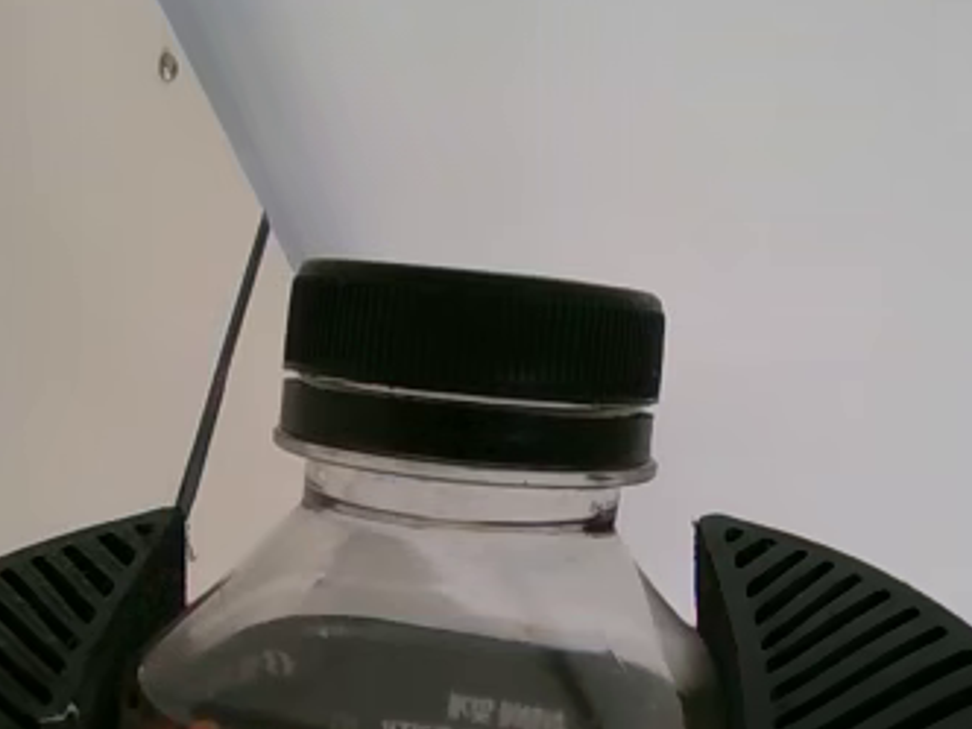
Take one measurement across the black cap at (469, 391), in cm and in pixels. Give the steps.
Physical size ≈ 1.7 cm
Opposite edges: (463, 464), (481, 274)
Size in pixels = √((481 − 463)² + (464 − 274)²) = 191 px
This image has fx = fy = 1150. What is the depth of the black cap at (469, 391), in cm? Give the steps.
Depth = focal length × physical size ÷ size in pixels = 1150 × 1.7 ÷ 191 = 10.2 cm
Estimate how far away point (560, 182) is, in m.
0.617
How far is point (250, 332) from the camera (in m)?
0.705
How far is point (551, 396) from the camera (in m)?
0.103
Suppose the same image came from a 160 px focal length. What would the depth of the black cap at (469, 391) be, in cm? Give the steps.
Depth = focal length × physical size ÷ size in pixels = 160 × 1.7 ÷ 191 = 1.4 cm
